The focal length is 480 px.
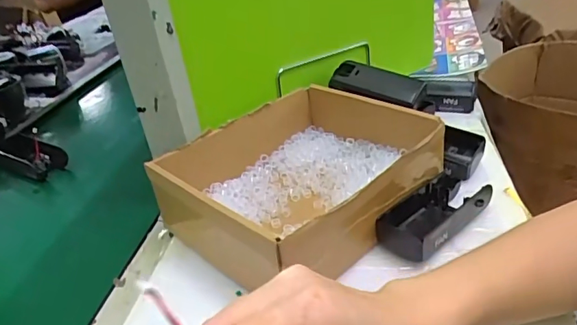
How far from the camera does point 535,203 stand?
1.09 m

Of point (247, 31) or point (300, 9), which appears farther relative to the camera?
point (247, 31)

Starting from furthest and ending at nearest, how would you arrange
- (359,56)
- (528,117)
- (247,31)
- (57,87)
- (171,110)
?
(528,117), (57,87), (359,56), (247,31), (171,110)

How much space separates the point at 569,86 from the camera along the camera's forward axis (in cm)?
134.6

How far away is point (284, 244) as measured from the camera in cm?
30.3

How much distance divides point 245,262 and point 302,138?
20.5 centimetres

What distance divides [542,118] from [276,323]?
3.366ft

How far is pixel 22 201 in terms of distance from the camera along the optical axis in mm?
692

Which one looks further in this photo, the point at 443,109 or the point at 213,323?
the point at 443,109

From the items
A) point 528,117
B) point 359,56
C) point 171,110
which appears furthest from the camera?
point 528,117

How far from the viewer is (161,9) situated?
1.368 feet

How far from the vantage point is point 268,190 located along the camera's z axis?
46.8 centimetres

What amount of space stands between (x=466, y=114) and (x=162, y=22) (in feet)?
1.17

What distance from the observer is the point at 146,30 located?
1.348 feet

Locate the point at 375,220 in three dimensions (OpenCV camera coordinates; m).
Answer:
(0.069, 0.046, 0.374)

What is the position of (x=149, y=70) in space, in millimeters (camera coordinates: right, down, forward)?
(-123, -82, 426)

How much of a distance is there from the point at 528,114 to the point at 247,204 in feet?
2.76

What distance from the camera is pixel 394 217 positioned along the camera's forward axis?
39.3 centimetres

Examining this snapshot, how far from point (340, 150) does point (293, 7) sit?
15.0cm

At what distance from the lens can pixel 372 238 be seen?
1.252 ft

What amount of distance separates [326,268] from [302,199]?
0.10 meters

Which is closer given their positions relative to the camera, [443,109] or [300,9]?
[300,9]

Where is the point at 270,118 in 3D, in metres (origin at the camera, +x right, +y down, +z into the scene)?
(-0.018, -0.046, 0.498)
